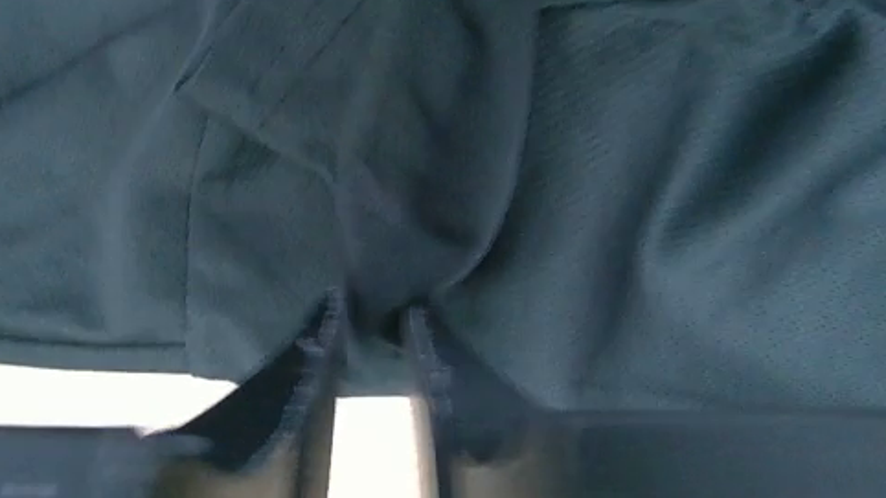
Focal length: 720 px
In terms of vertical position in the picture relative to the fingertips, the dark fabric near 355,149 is further up.
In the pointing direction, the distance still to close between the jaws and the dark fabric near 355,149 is 2.6 cm.
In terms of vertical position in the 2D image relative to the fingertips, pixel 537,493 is further down.
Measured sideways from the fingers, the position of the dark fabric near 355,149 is 0.4 cm to the left.
